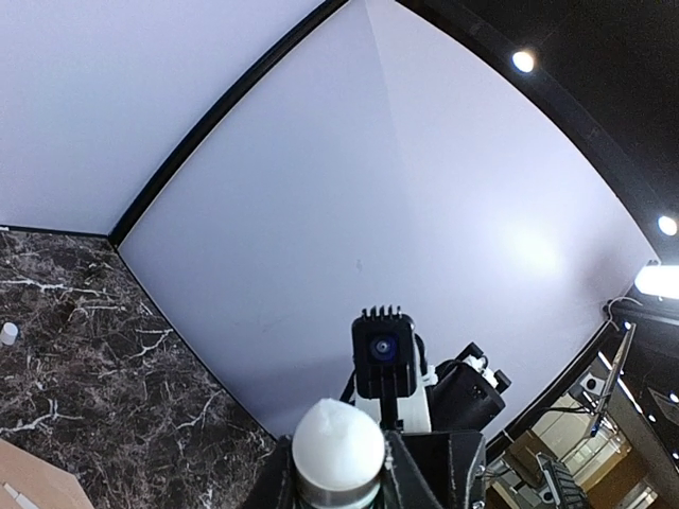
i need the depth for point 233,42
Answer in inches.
27.1 in
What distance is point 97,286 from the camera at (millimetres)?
634 mm
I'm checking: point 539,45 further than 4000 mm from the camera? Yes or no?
no
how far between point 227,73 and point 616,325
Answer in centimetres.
106.0 cm
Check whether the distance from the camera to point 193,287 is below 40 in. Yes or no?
yes
